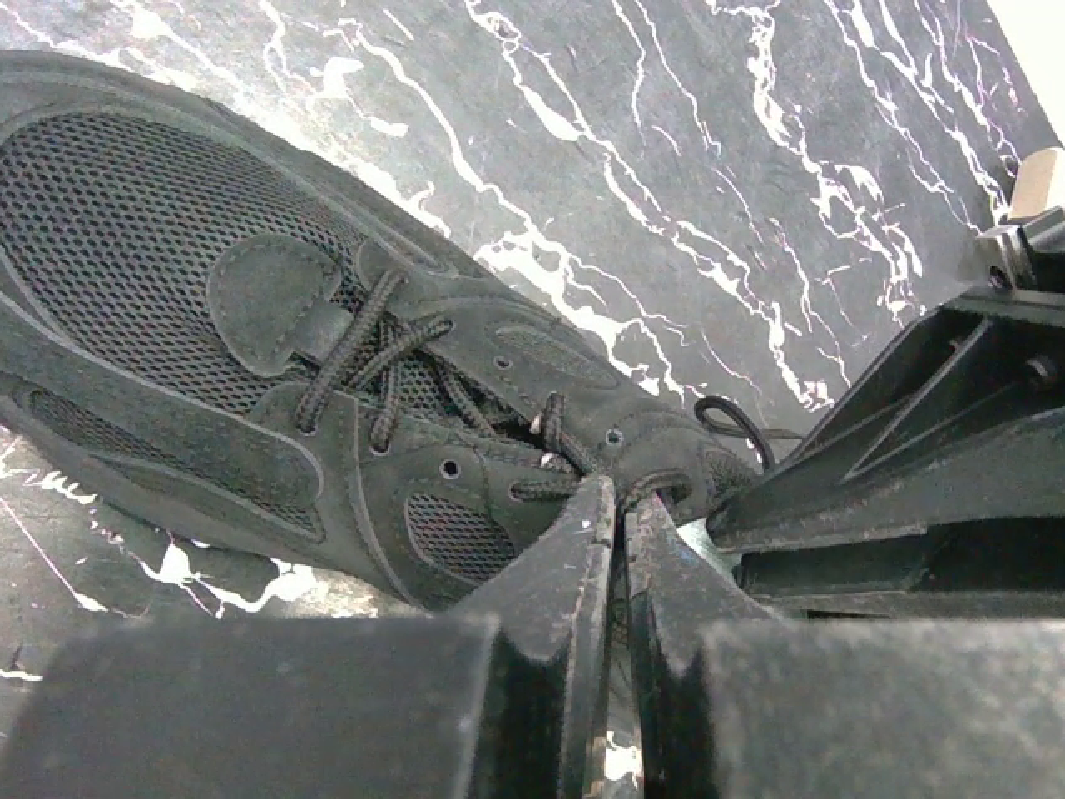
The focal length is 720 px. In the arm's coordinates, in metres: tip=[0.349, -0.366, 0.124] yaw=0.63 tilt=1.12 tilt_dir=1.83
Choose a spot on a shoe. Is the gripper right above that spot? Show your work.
Shoe: pixel (252, 353)
Where the gripper would land: (426, 492)
Offset right in the picture ≈ -0.064 m
Offset up in the picture ≈ 0.027 m
Picture right, in the arm's axes = (cos(yaw), sin(yaw)) = (cos(0.63), sin(0.63)) = (0.808, 0.589)
Picture up, in the arm's axes = (-sin(yaw), cos(yaw)) = (-0.589, 0.808)
Move = offset right × picture right + offset up × picture up = -0.064 × (0.808, 0.589) + 0.027 × (-0.589, 0.808) = (-0.068, -0.016) m
Goal = tip + move = (0.349, -0.366) + (-0.068, -0.016) = (0.281, -0.382) m
Length of the move = √((-0.068)² + (-0.016)²) = 0.070 m
Lined up (within 0.02 m)? 0.070 ≥ 0.02, so no
